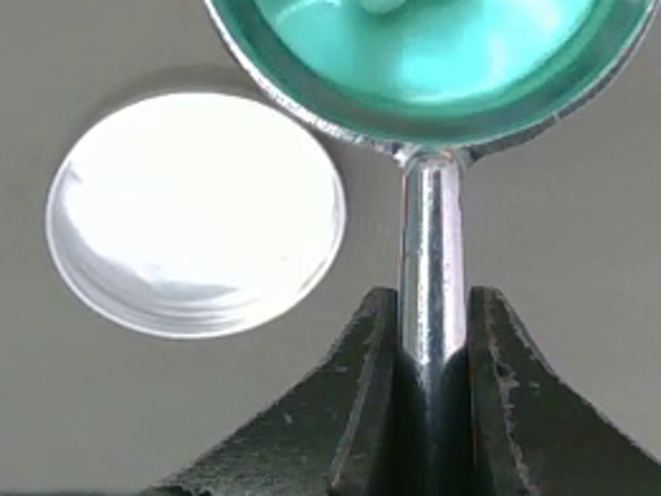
(1) What's the camera depth reading for the scoop located at (502, 46) (mm)?
Solution: 119 millimetres
(2) Depth estimate for the spot at pixel (634, 292), please. Give it in mm.
Solution: 364 millimetres
(3) Give the depth of the spot at pixel (112, 474) relative to the camera. Give it in mm.
Solution: 376 millimetres
(4) What's the camera's distance to the spot at pixel (457, 360) (mm)?
Solution: 115 millimetres
(5) Depth-wise, the spot at pixel (371, 94) or the spot at pixel (196, 423): which comes first?
Solution: The spot at pixel (371, 94)
(6) What's the depth of the spot at pixel (241, 259) in this frame (mm)?
Solution: 326 millimetres
(7) Say the depth of the spot at pixel (72, 269). Give it in mm.
Solution: 310 millimetres
